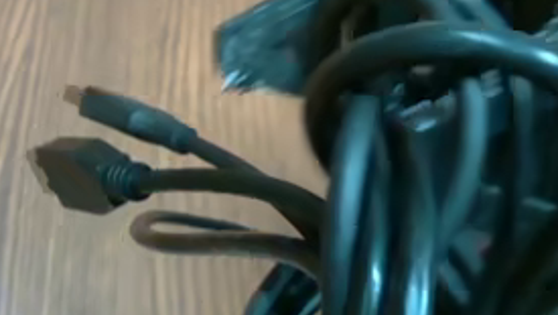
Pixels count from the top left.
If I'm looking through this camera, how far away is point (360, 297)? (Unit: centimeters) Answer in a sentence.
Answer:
It's about 8.1 cm away.
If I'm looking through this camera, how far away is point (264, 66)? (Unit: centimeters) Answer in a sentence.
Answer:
It's about 21.1 cm away.
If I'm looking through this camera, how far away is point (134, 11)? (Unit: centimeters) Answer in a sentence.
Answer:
It's about 55.8 cm away.
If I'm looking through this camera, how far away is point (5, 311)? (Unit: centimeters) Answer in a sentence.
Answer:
It's about 40.0 cm away.
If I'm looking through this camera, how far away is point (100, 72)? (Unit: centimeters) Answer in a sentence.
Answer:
It's about 51.4 cm away.
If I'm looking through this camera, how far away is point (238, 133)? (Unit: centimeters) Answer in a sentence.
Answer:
It's about 51.6 cm away.
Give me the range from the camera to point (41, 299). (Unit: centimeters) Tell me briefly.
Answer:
Approximately 40.9 cm.
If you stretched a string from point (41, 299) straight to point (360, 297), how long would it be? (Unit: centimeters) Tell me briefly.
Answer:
Somewhere around 36.5 cm.
